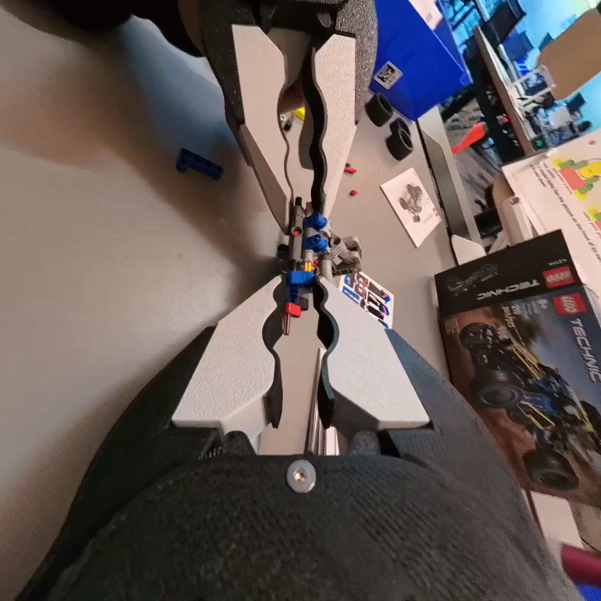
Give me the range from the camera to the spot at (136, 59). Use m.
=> About 0.188 m.
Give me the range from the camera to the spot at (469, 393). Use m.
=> About 0.304 m.
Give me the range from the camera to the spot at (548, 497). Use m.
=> About 0.407 m.
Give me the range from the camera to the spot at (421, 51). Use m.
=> About 0.380 m.
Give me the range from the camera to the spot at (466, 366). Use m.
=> About 0.311 m.
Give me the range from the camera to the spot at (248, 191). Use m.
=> About 0.217 m.
